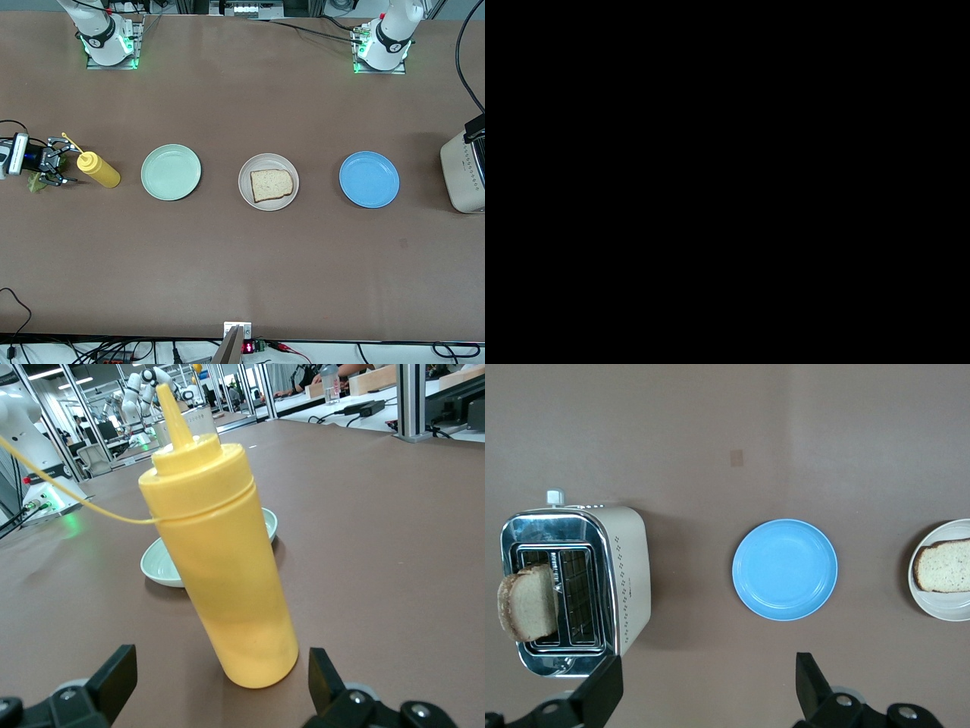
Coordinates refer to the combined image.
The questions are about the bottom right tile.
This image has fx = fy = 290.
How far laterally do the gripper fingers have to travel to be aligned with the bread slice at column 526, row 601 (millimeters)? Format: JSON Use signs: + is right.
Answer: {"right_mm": -257}
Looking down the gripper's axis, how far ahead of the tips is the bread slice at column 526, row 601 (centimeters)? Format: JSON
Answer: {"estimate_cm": 21.7}
